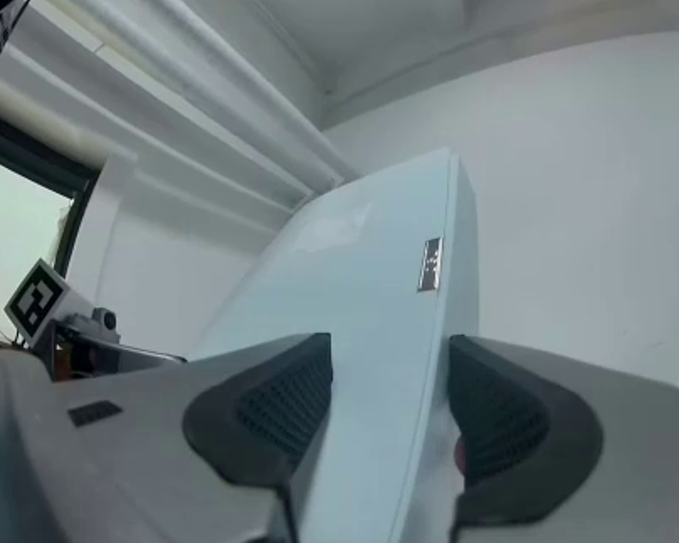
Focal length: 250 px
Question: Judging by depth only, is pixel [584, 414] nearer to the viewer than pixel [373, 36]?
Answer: Yes.

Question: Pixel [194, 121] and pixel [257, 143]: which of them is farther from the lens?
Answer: Pixel [257, 143].

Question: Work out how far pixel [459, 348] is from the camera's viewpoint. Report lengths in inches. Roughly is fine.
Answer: Roughly 4 inches.

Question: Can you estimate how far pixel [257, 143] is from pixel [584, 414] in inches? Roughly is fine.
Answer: Roughly 50 inches.

